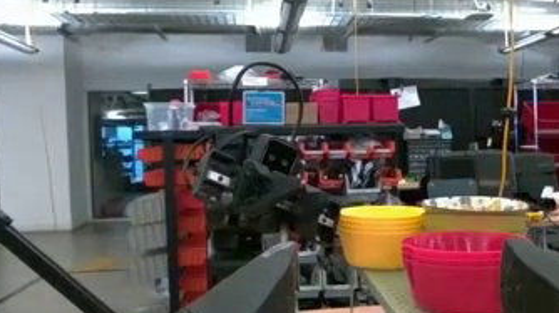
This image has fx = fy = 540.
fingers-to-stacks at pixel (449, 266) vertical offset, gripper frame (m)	down 0.18
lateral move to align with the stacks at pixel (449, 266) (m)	right 0.08
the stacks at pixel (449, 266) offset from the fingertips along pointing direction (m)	0.30
